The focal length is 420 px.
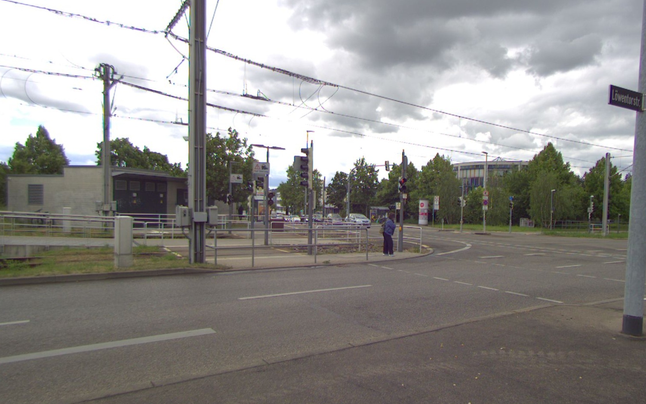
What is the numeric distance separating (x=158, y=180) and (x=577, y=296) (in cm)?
2942

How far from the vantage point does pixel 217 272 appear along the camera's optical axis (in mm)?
9833

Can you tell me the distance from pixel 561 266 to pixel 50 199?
97.4 ft

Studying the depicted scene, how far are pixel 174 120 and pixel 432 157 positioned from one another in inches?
2401

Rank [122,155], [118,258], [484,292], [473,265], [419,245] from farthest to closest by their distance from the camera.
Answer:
[122,155]
[419,245]
[473,265]
[118,258]
[484,292]

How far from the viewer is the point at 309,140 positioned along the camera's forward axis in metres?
15.3

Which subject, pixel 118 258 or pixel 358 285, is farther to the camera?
pixel 118 258

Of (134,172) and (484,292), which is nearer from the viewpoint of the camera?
(484,292)

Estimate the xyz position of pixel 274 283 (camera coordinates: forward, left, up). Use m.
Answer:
(8.45, 0.97, -1.58)

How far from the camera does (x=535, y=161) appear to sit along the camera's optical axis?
6706 cm

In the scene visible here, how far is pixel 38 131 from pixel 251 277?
43010 mm

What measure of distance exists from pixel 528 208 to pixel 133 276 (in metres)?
55.8

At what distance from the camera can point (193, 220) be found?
11266 millimetres

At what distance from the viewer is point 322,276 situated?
956cm

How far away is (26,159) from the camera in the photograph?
4151 centimetres

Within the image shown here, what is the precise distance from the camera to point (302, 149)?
14947 mm

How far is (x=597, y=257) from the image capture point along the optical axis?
15.1m

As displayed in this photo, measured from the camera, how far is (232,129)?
110 ft

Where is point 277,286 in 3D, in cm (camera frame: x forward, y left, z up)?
(824, 88, -158)

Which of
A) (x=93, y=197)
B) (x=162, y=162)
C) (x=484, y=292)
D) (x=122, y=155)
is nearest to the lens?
(x=484, y=292)

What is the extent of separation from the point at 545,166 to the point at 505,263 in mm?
59778

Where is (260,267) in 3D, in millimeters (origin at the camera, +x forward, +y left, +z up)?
(10807, 1598, -1618)

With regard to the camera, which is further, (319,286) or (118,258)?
(118,258)
